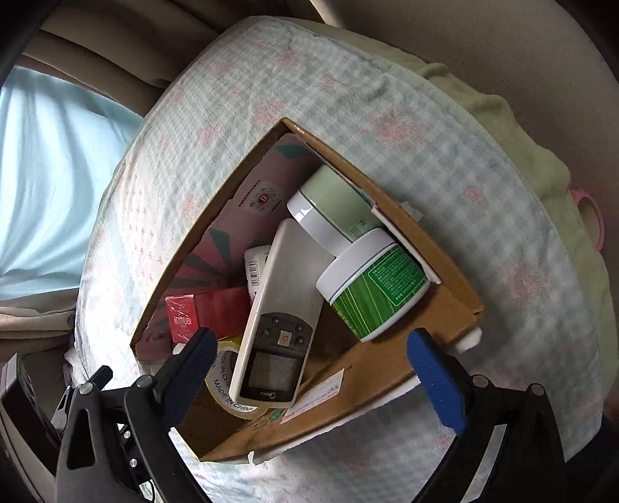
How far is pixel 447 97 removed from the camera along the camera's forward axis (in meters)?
0.212

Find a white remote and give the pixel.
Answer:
[284, 309]

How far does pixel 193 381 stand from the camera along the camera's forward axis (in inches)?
3.34

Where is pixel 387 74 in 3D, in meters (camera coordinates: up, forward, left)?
(0.270, 0.239, -0.115)

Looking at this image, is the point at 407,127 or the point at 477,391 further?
the point at 407,127

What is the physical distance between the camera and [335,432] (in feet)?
0.834

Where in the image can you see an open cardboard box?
[435, 250]

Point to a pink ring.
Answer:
[594, 216]

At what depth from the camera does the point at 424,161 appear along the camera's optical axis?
21.7cm

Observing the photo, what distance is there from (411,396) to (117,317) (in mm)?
701

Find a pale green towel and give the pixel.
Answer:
[542, 154]

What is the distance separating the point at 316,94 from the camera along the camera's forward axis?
10.90 inches

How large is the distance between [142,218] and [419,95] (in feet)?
1.881

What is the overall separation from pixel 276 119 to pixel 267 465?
1.877ft

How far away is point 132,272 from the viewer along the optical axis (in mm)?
445

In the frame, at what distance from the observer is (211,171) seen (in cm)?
34.5

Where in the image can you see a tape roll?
(224, 383)

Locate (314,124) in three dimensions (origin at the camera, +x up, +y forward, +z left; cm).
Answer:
(18.7, 27.4, -1.1)

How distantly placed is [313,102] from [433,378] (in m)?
0.343

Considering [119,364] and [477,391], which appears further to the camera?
[119,364]

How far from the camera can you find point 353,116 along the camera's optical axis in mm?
252

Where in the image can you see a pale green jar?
[328, 204]

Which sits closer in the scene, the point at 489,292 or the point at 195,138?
the point at 489,292
